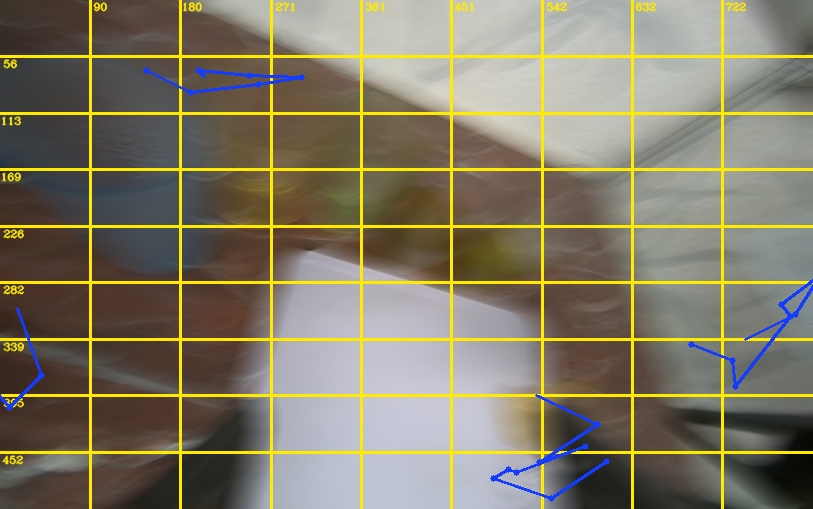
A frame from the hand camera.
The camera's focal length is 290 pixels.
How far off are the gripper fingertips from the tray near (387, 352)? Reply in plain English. About 23.1cm straight-line.
